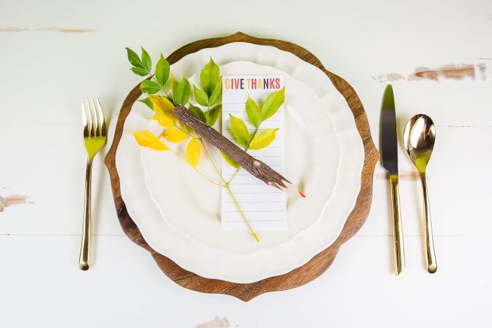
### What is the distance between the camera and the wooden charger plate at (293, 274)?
0.519m

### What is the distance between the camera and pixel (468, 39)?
0.597m

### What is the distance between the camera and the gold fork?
0.556m

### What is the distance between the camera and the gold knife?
0.549m

